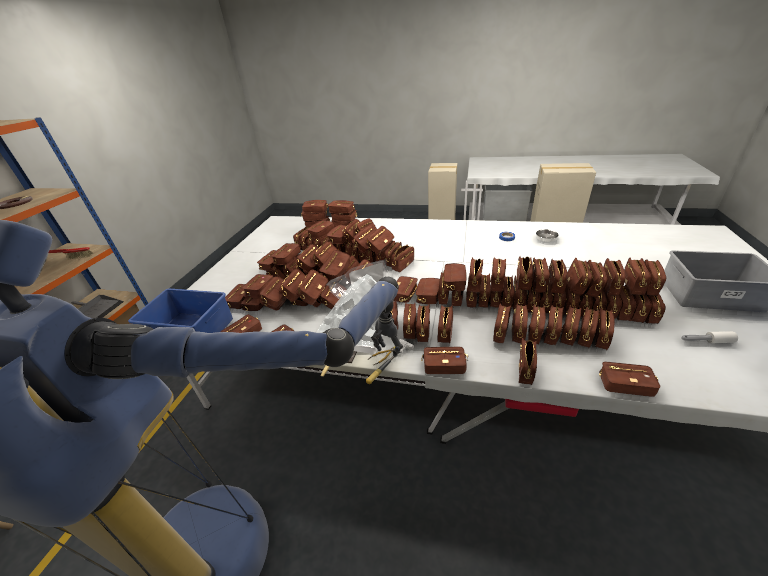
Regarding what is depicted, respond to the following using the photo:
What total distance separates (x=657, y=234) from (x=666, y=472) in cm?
154.6

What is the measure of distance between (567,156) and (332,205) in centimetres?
301.2

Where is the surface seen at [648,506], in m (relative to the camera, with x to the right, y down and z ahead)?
(1.329, 1.098, 1.770)

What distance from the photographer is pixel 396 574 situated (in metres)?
1.623

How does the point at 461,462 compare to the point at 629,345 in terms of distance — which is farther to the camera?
the point at 461,462

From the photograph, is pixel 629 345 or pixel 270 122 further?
pixel 270 122

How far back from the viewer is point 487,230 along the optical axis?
273.4 cm

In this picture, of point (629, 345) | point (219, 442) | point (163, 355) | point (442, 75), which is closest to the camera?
point (163, 355)

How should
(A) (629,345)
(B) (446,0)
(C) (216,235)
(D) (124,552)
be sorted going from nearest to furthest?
1. (D) (124,552)
2. (A) (629,345)
3. (B) (446,0)
4. (C) (216,235)

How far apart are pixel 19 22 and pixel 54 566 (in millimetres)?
3279

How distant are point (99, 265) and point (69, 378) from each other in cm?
258.6

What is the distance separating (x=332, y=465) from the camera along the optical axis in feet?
6.786

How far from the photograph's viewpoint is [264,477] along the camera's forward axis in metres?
2.041

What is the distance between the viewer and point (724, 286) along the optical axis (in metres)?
1.738

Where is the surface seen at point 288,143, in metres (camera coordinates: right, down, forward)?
(-1.313, -1.987, 4.845)

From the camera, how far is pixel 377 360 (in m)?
1.707

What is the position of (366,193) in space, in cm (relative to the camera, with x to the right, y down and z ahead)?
(-24.9, -134.5, 501.6)

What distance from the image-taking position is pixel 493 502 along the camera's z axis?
6.036ft

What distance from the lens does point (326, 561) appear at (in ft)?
5.528

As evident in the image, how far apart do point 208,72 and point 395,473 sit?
176.99 inches

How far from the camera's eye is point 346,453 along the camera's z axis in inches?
83.56

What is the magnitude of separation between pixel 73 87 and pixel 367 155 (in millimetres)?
2957
